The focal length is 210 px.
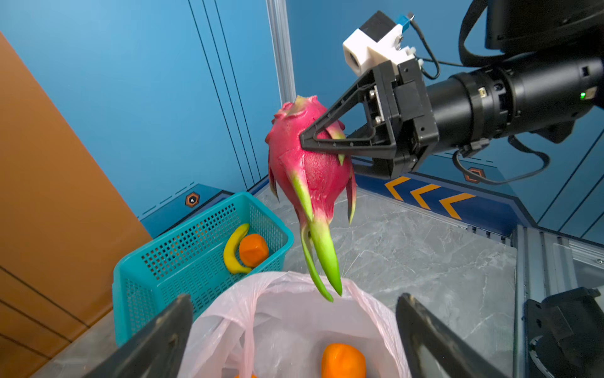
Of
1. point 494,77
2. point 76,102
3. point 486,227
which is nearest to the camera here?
point 494,77

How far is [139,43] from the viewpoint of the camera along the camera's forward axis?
0.45 m

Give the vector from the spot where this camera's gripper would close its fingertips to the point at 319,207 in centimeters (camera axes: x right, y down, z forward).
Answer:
(2.4, -3.2, 9.9)

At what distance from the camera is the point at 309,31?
650 mm

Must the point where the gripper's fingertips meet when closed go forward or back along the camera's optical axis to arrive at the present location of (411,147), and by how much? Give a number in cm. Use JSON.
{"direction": "forward", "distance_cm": 7.7}

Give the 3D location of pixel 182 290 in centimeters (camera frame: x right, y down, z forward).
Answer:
(-28.0, 24.5, 52.8)

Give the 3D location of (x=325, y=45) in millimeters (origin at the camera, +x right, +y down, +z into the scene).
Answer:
(93, -394, 640)

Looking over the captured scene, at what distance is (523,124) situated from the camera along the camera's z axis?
0.16 m

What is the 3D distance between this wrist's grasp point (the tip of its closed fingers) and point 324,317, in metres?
0.30

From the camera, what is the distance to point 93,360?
0.44 meters

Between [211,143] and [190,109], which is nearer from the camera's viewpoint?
[190,109]

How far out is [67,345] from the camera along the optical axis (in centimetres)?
48.8

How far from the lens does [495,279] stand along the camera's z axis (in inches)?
18.04

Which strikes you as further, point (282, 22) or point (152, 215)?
point (282, 22)

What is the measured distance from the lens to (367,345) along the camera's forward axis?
32.1 centimetres

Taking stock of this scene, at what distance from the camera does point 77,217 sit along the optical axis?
444mm

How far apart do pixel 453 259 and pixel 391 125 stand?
505mm

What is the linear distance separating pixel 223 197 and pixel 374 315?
1.907 ft

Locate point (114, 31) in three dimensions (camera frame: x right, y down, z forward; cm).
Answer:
(-35.2, -28.1, 41.3)

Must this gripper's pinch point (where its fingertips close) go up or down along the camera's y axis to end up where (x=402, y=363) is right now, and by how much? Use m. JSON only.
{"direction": "down", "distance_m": 0.147}

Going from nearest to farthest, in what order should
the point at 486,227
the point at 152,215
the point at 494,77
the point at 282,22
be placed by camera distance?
1. the point at 494,77
2. the point at 152,215
3. the point at 486,227
4. the point at 282,22

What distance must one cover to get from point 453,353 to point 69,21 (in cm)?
62.1

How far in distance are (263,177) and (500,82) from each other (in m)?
0.75

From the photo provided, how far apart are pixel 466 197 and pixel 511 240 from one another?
13.5 centimetres

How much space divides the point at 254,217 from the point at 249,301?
0.37 meters

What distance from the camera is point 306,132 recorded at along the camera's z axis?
19.7 centimetres

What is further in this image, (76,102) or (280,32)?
(280,32)
